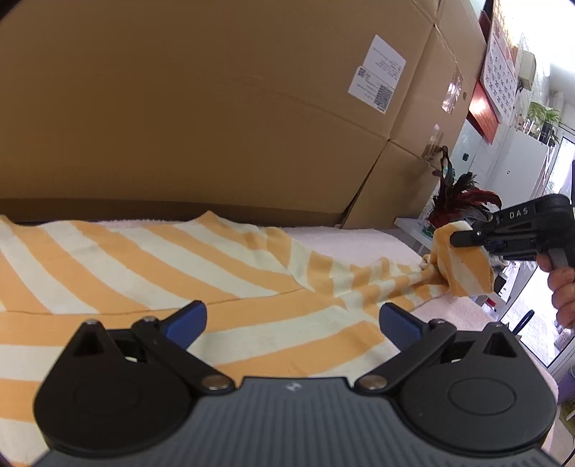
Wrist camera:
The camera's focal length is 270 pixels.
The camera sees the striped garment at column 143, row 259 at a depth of 189 millimeters.
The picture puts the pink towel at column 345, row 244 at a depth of 358 millimeters.
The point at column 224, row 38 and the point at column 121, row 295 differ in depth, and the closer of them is the point at column 121, row 295.
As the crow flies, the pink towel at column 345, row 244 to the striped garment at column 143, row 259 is 253 millimeters.
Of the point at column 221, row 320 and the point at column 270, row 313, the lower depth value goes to the point at column 221, row 320.
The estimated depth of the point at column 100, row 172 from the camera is 197 millimeters.
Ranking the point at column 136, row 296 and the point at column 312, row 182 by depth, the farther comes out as the point at column 312, row 182.
